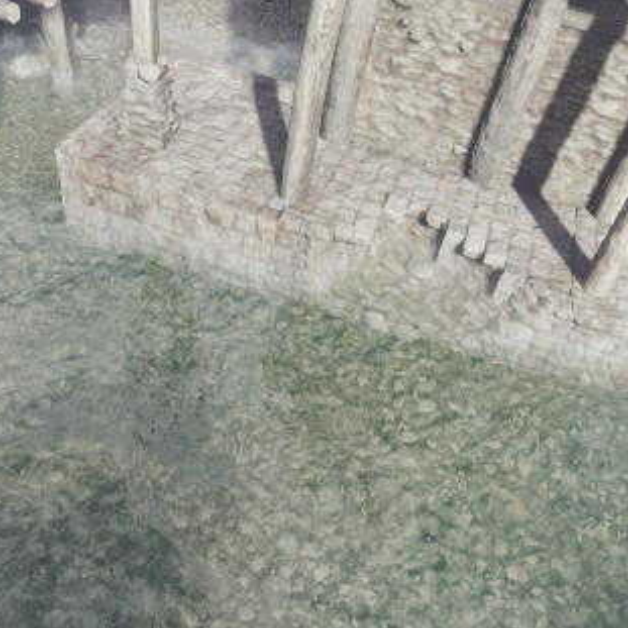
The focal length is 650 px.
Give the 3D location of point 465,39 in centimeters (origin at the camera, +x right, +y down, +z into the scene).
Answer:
(226, -406, 997)

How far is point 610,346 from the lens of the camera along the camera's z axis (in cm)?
917

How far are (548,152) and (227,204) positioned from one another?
5264 mm

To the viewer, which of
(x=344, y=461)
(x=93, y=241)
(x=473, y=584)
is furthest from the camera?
(x=93, y=241)

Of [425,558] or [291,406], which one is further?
[291,406]

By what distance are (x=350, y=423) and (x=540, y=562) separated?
9.66ft

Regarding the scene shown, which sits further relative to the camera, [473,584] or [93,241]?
[93,241]

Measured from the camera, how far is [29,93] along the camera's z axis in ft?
45.7

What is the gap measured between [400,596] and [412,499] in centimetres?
128

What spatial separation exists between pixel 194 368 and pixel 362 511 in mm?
3194

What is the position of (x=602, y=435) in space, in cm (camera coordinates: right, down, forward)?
(408, 175, 908)

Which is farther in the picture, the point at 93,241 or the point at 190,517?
the point at 93,241

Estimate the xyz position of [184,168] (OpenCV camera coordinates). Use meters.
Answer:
(-2.02, -2.23, 10.24)

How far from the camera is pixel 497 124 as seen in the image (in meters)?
10.3

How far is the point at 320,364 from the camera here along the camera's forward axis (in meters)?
9.58

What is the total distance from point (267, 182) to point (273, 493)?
488 centimetres

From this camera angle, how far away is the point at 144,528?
7460 millimetres

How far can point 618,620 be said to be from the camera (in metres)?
7.24

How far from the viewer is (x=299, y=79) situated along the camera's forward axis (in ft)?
28.8

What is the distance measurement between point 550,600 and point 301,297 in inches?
219

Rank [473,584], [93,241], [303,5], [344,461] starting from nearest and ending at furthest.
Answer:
[473,584] < [344,461] < [93,241] < [303,5]

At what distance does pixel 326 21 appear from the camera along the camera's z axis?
819 centimetres

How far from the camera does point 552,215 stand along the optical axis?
10766 millimetres
